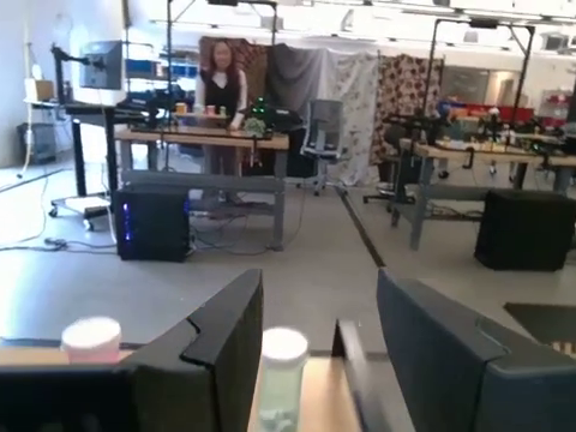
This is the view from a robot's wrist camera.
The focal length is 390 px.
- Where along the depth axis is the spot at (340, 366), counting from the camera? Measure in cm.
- 27.5 cm
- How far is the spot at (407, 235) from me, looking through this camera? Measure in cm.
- 347.6 cm
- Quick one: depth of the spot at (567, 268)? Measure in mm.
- 3022 mm
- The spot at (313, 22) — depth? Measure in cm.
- 424.2 cm
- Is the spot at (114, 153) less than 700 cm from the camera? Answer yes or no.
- yes
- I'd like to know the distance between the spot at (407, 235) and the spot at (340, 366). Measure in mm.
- 3364 mm
